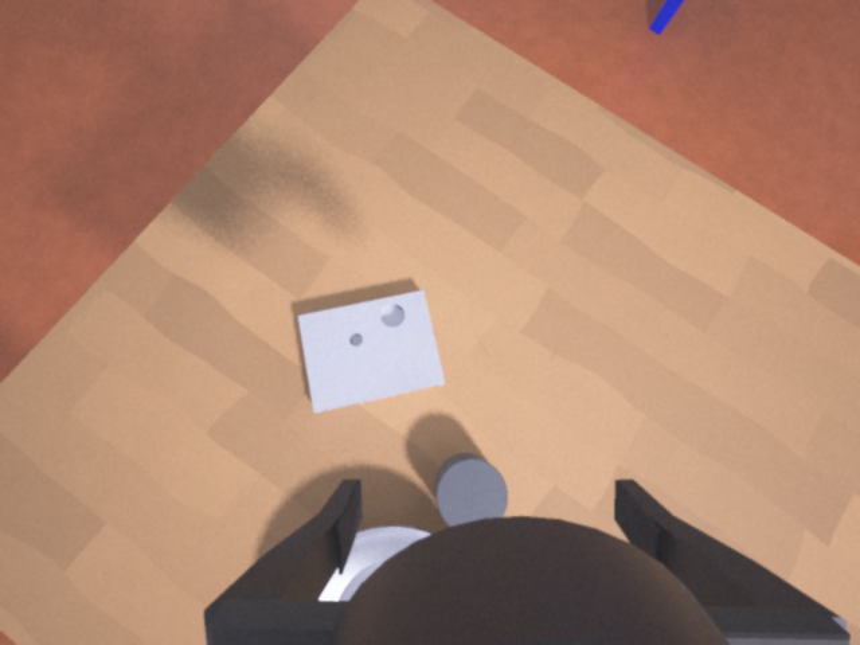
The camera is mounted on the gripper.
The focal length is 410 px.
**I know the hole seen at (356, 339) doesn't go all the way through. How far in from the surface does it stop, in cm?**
1 cm

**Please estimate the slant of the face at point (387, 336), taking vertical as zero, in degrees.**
90 degrees

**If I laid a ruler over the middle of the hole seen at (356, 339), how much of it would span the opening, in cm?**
1 cm

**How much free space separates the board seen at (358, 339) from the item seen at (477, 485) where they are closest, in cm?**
5 cm

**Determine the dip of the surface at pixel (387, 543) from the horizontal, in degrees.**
36 degrees

